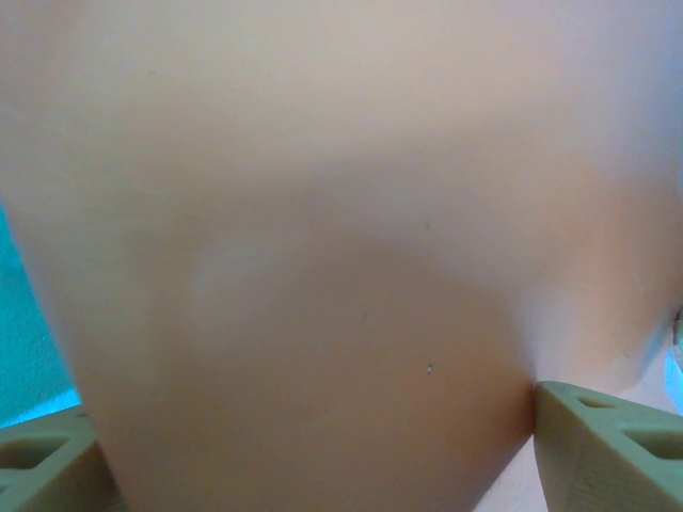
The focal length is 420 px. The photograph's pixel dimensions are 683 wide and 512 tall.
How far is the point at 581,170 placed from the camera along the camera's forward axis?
3.87 inches

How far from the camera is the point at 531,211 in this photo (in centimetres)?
9.3

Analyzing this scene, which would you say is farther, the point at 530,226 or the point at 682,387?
the point at 682,387

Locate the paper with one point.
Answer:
(321, 266)

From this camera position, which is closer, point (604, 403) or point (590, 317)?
point (604, 403)

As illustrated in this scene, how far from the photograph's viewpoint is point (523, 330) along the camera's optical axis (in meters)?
0.09

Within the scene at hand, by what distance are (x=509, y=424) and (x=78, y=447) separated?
0.09m

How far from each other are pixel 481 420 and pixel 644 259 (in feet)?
0.22

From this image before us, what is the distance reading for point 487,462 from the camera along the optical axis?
0.09m

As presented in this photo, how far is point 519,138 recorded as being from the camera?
90mm

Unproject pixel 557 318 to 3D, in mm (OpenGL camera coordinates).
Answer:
(53, -16, -99)

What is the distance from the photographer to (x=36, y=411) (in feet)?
0.33

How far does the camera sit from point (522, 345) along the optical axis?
0.308 ft

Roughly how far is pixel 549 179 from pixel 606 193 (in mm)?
21

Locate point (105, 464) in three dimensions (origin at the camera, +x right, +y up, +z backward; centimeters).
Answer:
(-4.1, -3.8, -7.3)

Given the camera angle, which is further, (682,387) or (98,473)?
(682,387)

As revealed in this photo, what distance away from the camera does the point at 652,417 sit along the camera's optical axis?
0.238 feet
